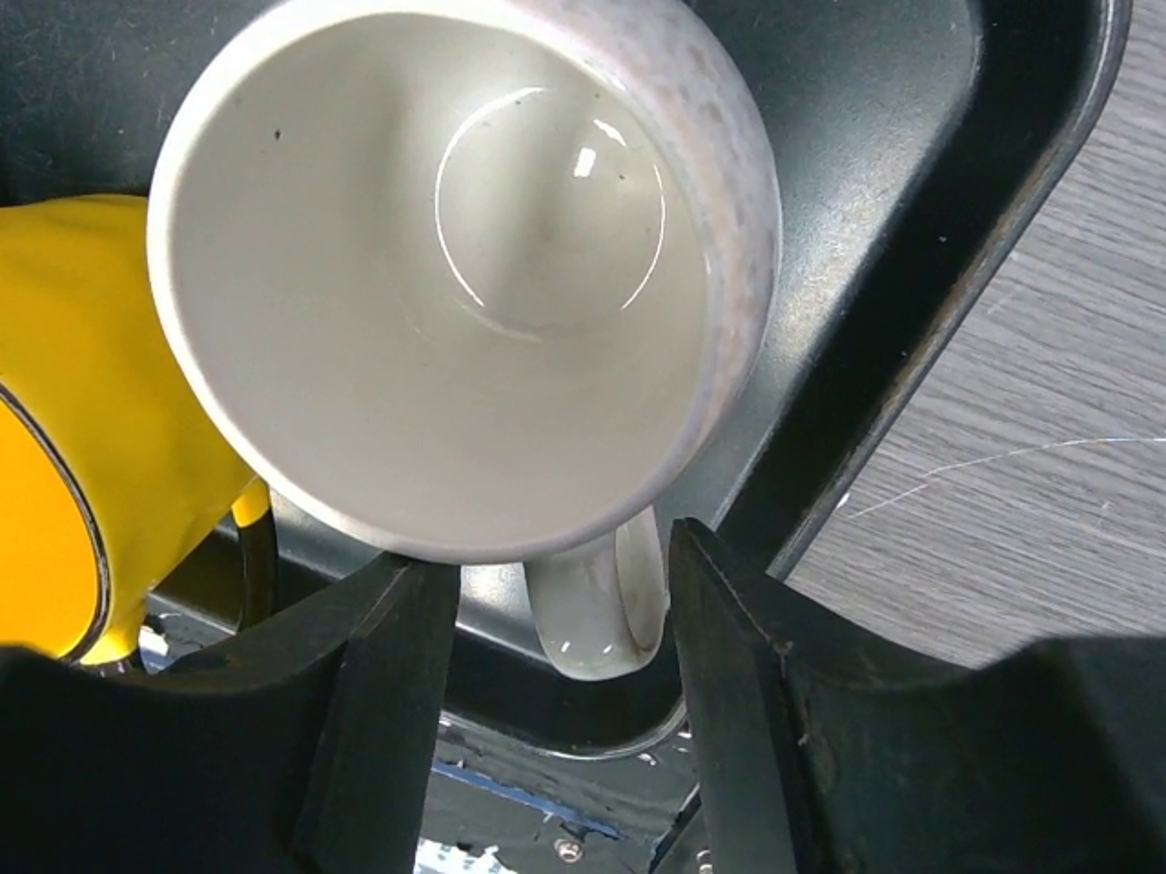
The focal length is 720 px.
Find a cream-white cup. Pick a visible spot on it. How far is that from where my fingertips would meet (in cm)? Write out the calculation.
Where the fingertips would meet: pixel (562, 531), depth ≈ 14.9 cm
Cream-white cup: pixel (463, 246), depth ≈ 15.9 cm
Ahead = object depth − fingertip depth = 15.9 − 14.9 = 1.0 cm
Right of the fingertips ≈ -2.2 cm
Down from the fingertips ≈ -6.2 cm
Straight-line distance = √(ahead² + right² + down²) = √(1.0² + (-2.2)² + (-6.2)²) = 6.7 cm
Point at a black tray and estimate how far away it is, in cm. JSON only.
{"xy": [924, 119], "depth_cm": 14.6}
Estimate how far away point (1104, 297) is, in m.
0.158
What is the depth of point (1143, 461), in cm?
17.3
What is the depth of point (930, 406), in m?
0.176
